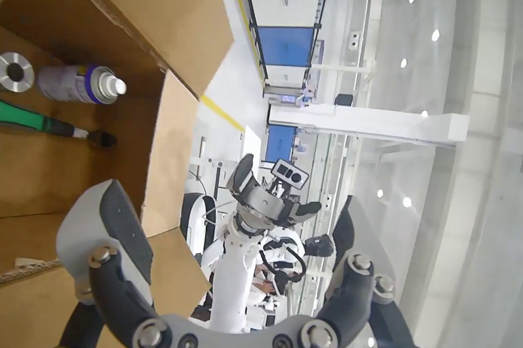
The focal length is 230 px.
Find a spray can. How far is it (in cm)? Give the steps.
Pixel: (76, 83)
Edges: (79, 102), (82, 66)
Apparent span = √((82 - 79)² + (102 - 66)²) = 36 px
Real span ≈ 4.1 cm
Depth = focal length × real span / apparent span = 230 × 4.1 / 36 = 26.2 cm
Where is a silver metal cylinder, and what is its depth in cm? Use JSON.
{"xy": [13, 71], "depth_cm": 21.4}
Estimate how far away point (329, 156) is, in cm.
674.9
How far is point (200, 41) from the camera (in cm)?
31.8
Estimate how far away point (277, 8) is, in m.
3.092
